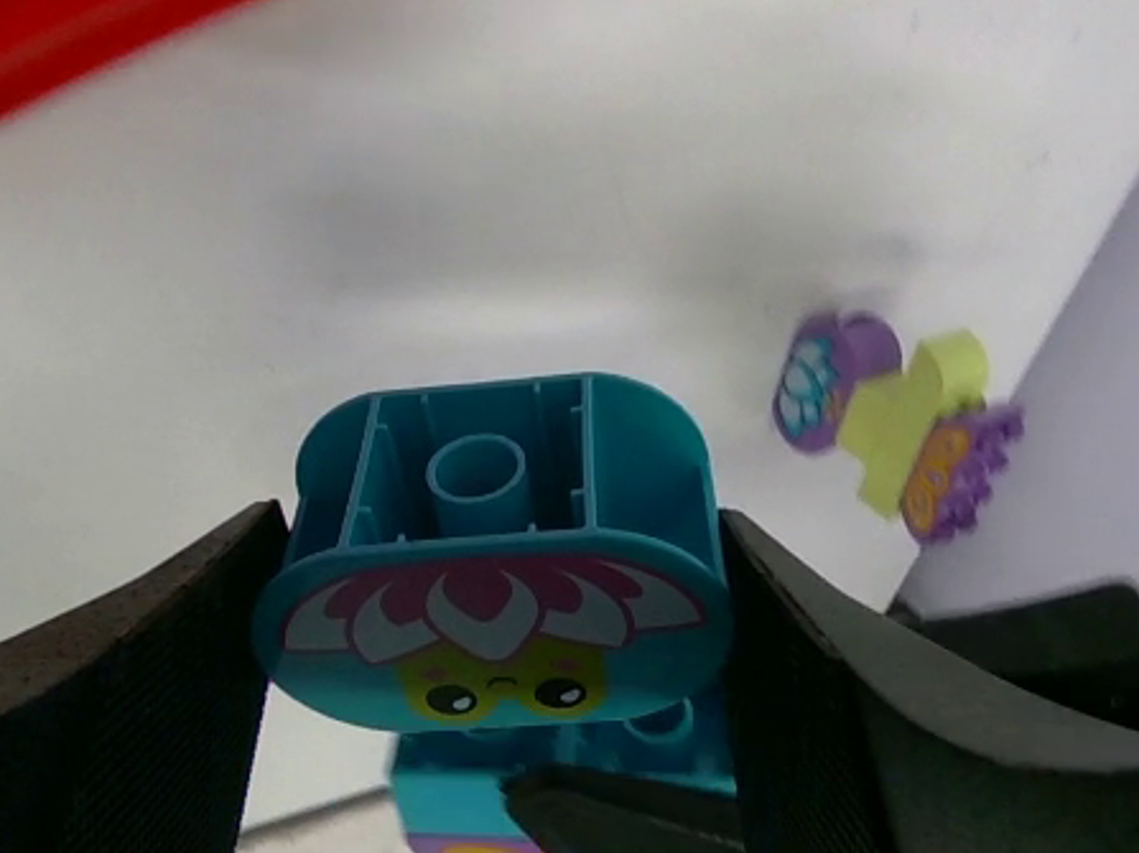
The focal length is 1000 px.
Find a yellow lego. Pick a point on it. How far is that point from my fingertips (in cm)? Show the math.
Where the fingertips would meet: at (497, 519), depth ~ 14.9 cm
Yellow lego: at (893, 408), depth ~ 41.8 cm
Forward = object depth - fingertip depth = 41.8 - 14.9 = 26.9 cm
Right of the fingertips ~ 15.5 cm
Down from the fingertips ~ -1.5 cm
Distance = sqrt(forward**2 + right**2 + down**2) = sqrt(26.9**2 + 15.5**2 + (-1.5)**2) = 31.1 cm
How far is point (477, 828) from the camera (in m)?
0.183
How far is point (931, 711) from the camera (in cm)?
7.5
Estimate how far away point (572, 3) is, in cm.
28.5
